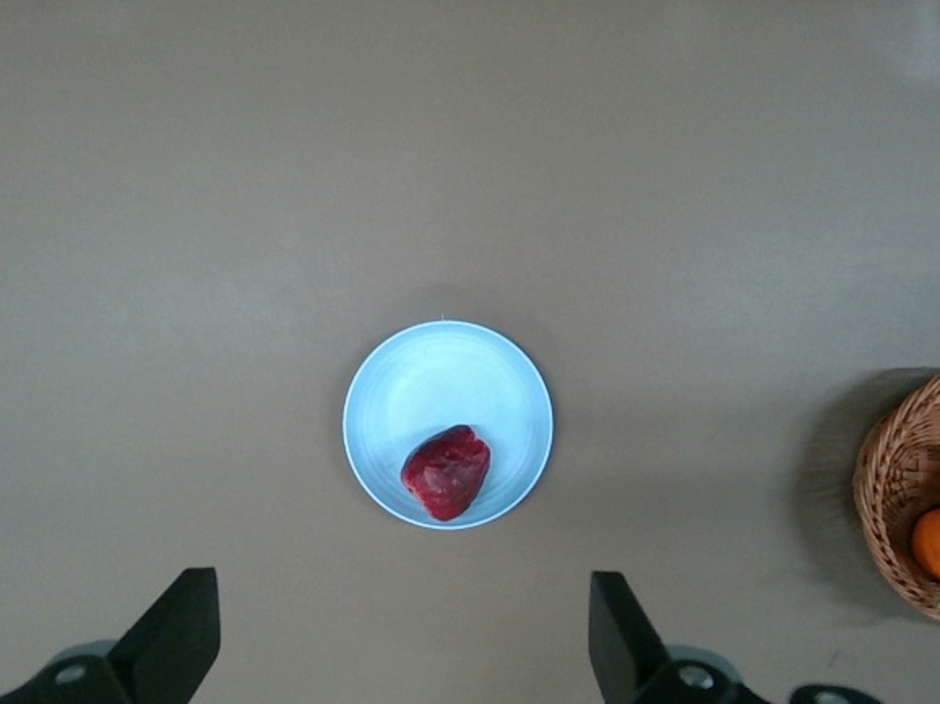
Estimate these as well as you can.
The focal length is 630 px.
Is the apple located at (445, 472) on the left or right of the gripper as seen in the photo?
right

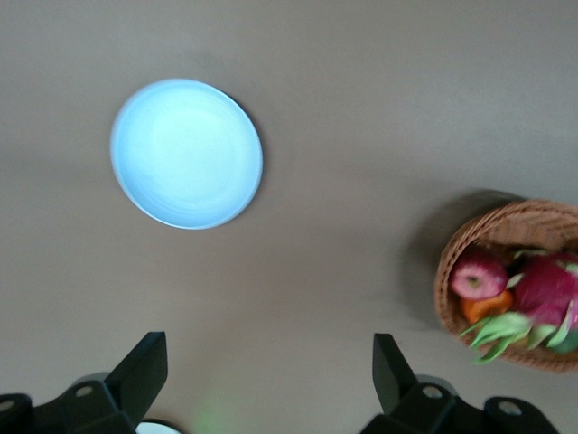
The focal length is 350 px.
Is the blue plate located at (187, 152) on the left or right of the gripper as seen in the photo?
left

